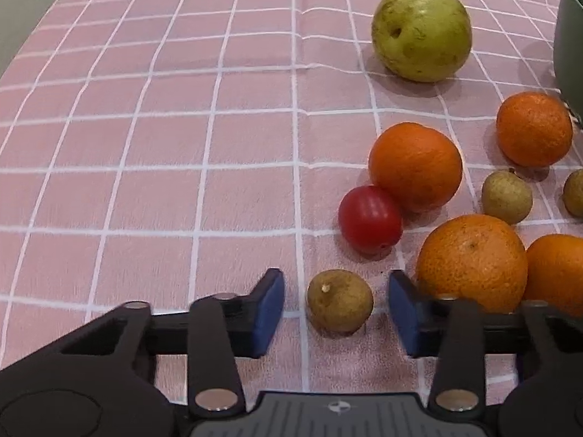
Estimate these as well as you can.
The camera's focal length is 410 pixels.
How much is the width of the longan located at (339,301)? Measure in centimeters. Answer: 2.5 centimeters.
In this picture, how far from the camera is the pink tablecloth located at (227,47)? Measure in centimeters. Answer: 26.0 centimeters.
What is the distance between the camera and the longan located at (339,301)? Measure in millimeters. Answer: 146 millimeters.
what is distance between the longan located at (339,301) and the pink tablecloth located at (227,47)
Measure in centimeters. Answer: 19.2 centimeters.
